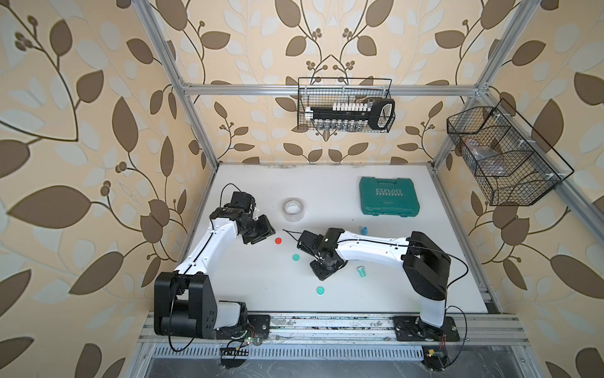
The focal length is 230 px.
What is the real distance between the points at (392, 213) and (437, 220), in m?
0.205
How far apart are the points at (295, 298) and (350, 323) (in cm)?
29.9
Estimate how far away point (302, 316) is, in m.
0.785
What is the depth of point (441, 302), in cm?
54.1
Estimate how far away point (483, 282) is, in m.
0.893
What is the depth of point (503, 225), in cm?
83.8
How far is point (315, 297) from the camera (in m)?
0.829
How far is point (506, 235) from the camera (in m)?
0.842
